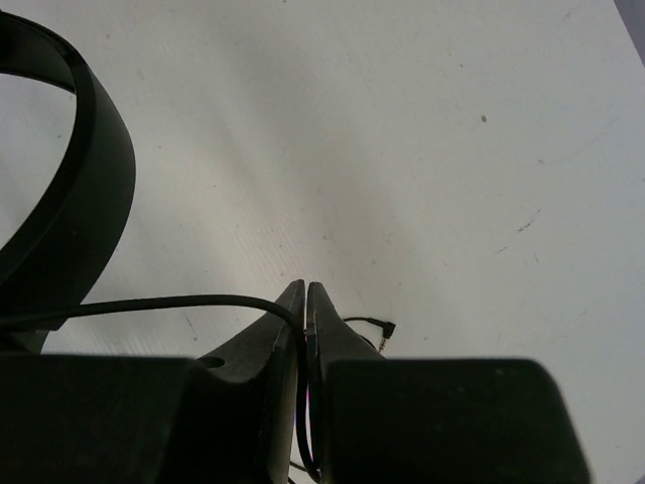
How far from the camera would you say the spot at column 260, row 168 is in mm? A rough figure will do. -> It's about 328 mm away.
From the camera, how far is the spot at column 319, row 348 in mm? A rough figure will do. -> Roughly 86 mm.
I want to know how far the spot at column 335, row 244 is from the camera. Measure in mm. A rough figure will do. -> Around 337 mm.
